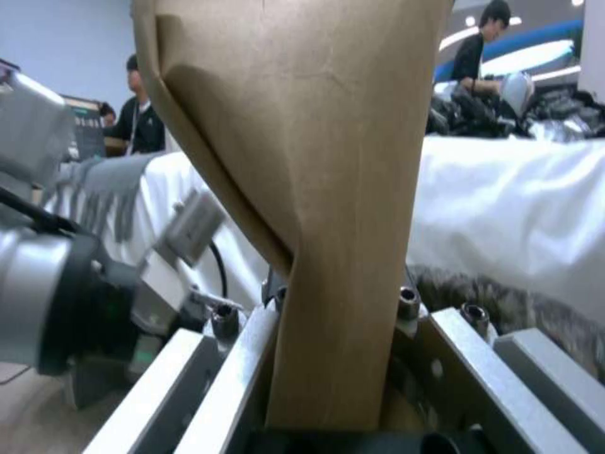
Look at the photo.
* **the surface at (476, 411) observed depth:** 6.4cm
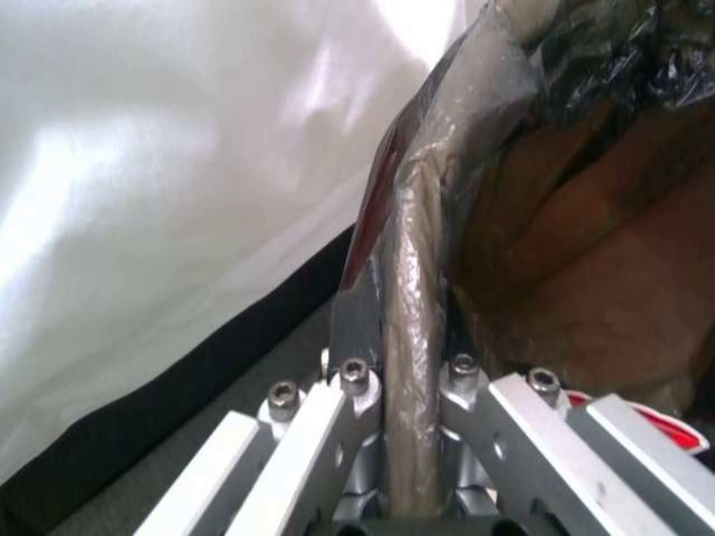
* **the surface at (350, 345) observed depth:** 11.1cm
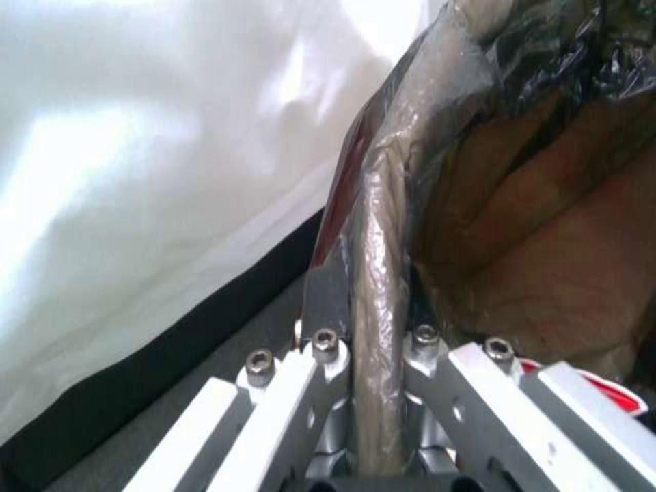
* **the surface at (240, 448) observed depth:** 7.1cm
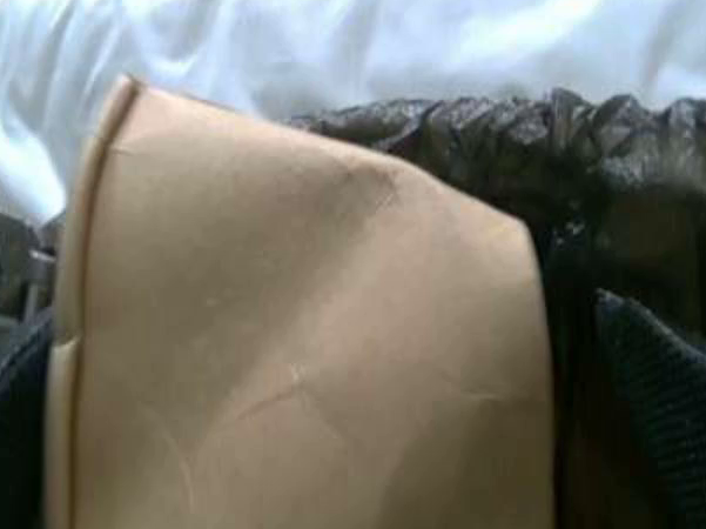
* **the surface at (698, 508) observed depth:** 9.5cm
